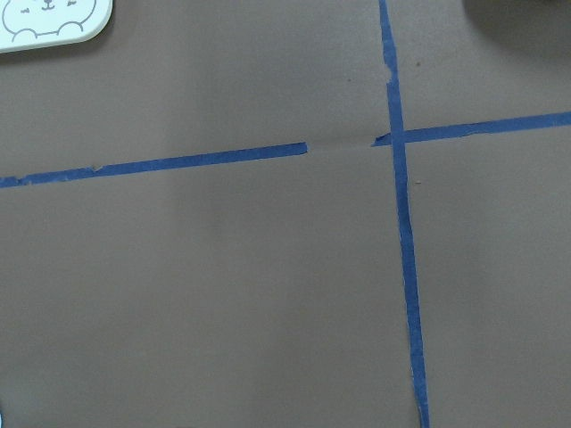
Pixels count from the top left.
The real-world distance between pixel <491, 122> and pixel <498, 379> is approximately 19 cm.
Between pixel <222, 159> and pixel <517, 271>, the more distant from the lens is pixel <222, 159>.
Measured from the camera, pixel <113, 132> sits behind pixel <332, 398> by 5 cm.
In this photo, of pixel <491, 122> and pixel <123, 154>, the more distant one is pixel <123, 154>.
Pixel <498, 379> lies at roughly 30 cm from the camera.
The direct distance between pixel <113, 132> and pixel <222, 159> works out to 11 cm.
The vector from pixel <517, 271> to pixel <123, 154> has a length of 33 cm.
